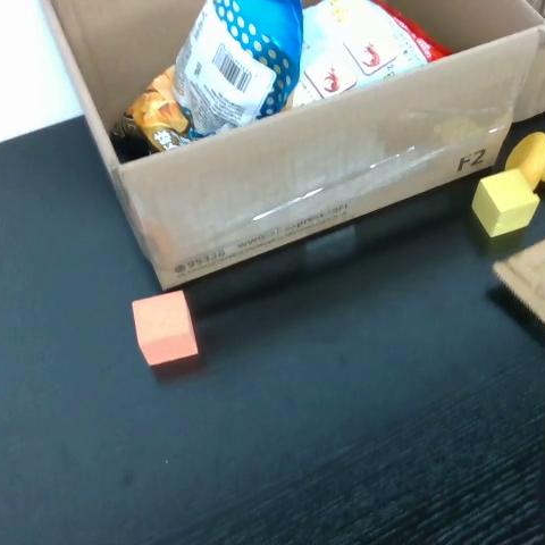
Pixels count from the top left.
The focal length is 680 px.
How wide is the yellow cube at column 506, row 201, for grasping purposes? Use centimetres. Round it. I'd estimate 5 cm.
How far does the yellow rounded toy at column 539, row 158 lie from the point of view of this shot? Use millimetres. Looks like 592 mm.
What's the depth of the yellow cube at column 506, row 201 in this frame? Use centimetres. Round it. I'd say 56 cm.
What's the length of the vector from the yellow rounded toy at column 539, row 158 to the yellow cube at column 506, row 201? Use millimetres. It's about 60 mm.
